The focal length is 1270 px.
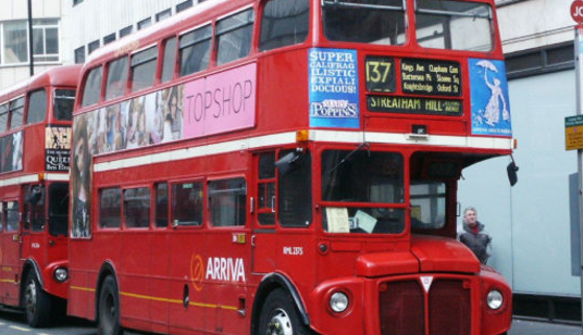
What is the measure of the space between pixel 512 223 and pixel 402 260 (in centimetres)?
754

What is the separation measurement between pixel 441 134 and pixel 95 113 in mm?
7328

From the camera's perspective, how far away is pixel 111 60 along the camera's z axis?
58.9ft

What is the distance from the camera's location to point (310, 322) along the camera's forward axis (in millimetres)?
11625

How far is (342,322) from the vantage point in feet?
37.8

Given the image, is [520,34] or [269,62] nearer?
[269,62]

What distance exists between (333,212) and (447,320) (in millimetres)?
1452

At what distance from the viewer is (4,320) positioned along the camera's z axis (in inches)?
915

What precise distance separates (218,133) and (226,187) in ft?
2.09

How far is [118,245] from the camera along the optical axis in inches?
683

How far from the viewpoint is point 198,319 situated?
14.5 meters

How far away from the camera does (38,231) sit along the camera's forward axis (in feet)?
69.3

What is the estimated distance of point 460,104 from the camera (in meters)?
12.5

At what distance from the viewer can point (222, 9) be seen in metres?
14.2

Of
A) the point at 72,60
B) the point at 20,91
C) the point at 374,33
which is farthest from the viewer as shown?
the point at 72,60

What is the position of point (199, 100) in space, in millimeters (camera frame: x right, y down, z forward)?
(-1052, -766, 14573)

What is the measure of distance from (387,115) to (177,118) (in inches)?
152

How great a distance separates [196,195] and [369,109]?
338 centimetres

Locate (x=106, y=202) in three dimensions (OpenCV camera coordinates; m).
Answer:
(-2.61, 0.50, 17.94)

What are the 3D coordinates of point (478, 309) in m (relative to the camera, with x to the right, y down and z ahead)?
(1.74, 1.32, 11.84)

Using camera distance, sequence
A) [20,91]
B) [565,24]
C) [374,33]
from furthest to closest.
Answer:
[20,91]
[565,24]
[374,33]

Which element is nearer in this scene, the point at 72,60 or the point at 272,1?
the point at 272,1

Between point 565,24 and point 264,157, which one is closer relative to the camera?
point 264,157
